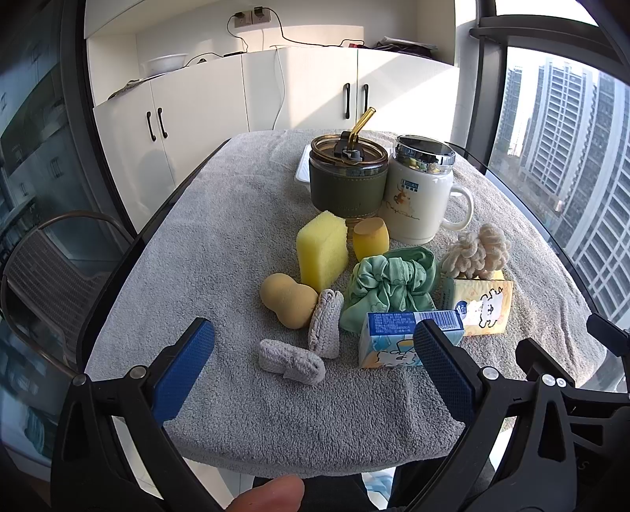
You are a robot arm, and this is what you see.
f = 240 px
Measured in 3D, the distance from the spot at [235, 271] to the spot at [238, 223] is 0.09 metres.
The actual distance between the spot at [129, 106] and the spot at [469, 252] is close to 1.14 metres.
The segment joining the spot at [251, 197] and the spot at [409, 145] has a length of 0.25 metres.
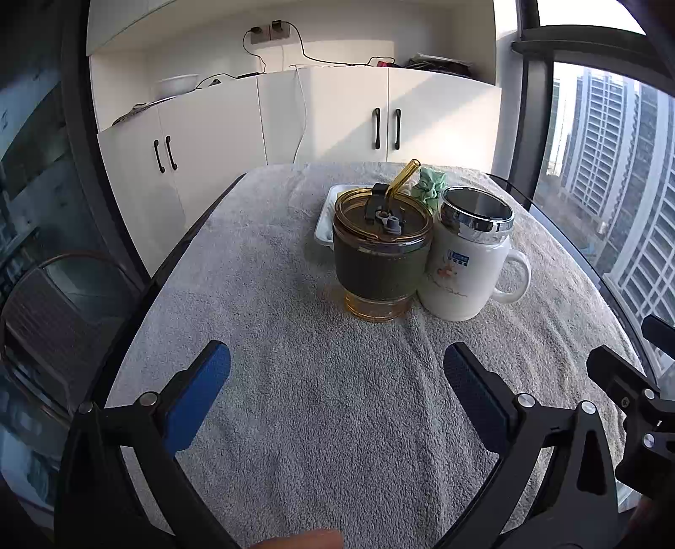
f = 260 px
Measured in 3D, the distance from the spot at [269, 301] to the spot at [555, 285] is 0.39 metres.
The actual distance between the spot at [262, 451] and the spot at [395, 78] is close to 0.83 metres.
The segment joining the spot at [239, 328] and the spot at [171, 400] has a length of 0.20 metres.
